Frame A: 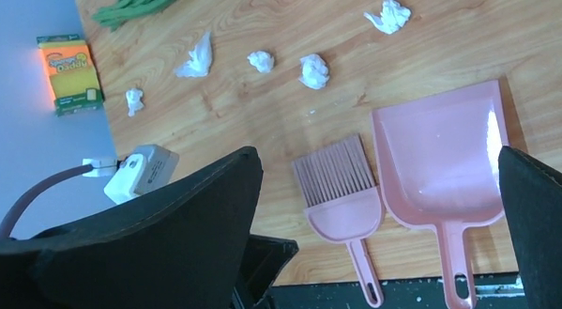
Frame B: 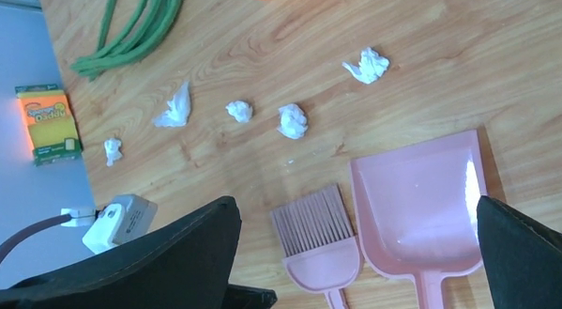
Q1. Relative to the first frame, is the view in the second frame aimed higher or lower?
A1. higher

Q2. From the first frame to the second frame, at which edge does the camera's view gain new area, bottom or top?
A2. top

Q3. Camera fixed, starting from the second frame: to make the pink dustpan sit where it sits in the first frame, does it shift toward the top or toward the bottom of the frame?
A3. toward the top

